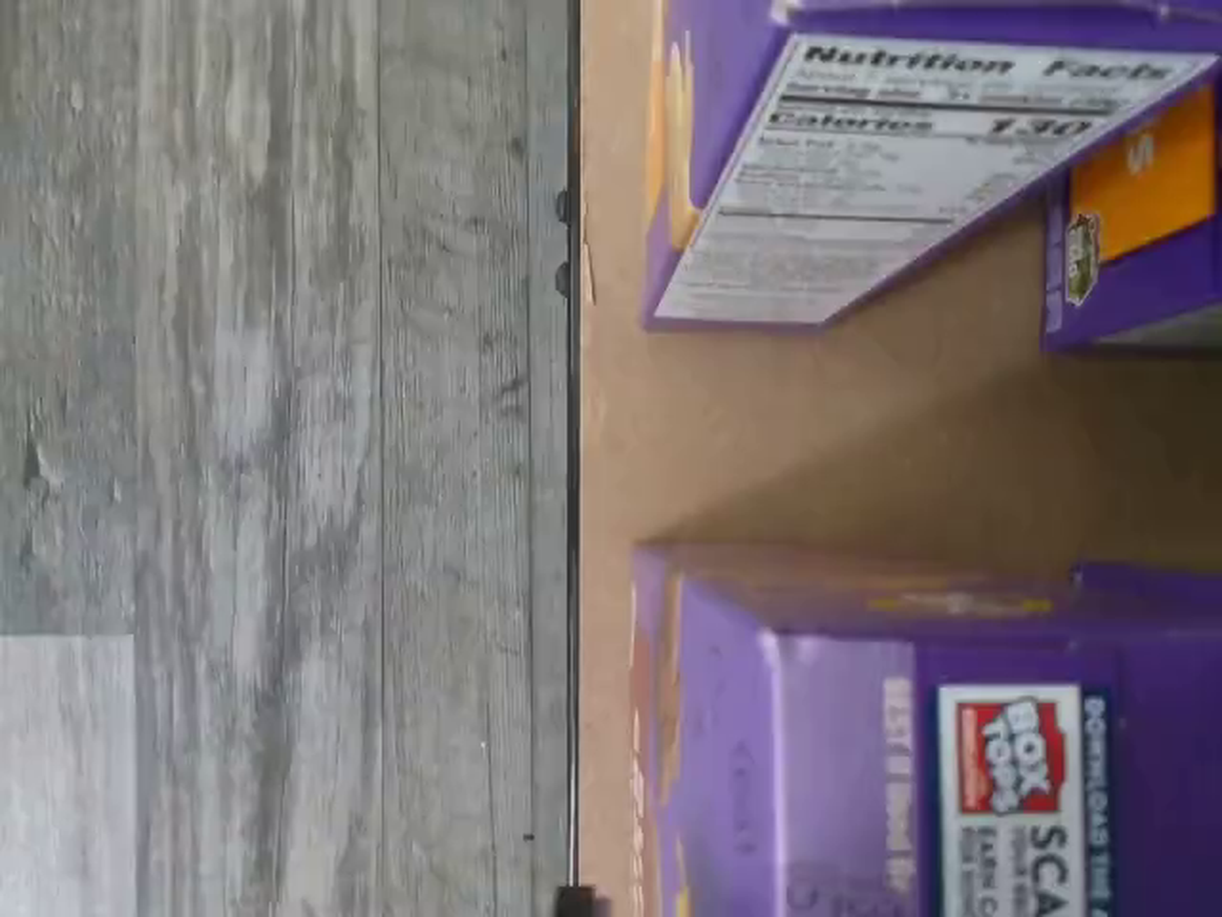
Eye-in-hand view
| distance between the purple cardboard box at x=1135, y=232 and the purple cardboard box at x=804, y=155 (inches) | 6 |
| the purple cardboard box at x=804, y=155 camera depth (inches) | 6 |
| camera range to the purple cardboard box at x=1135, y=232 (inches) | 10 |
